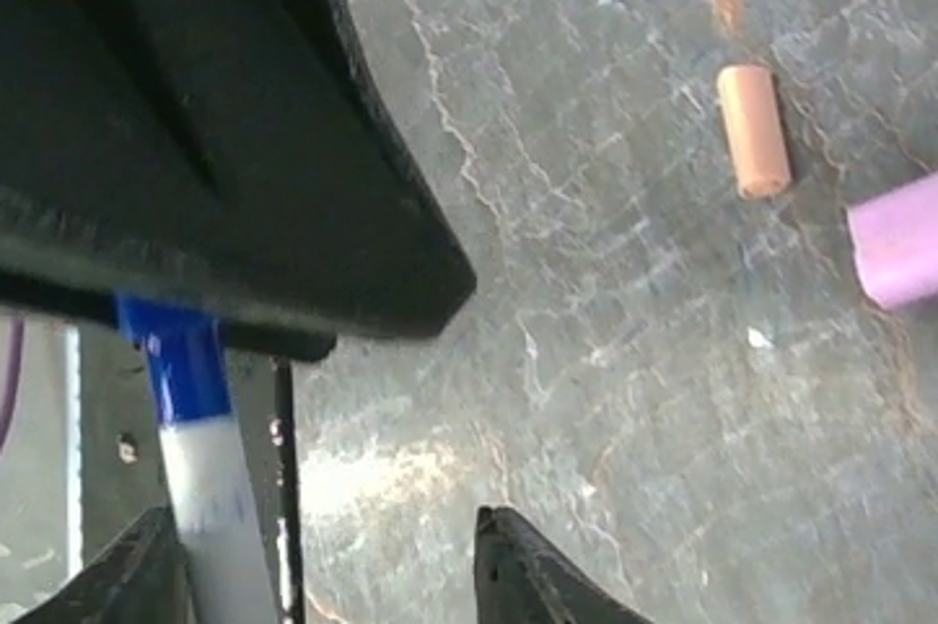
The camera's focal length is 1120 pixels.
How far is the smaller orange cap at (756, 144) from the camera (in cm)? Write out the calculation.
True size ≈ 3.2 cm
Edge pixels: (742, 66), (766, 195)
Apparent size = √((766 − 742)² + (195 − 66)²) = 131 px
Distance = focal length × true size / apparent size = 1120 × 3.2 / 131 = 27.4 cm
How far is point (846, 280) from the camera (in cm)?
25.4
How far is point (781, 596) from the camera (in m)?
0.256
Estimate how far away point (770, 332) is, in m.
0.265
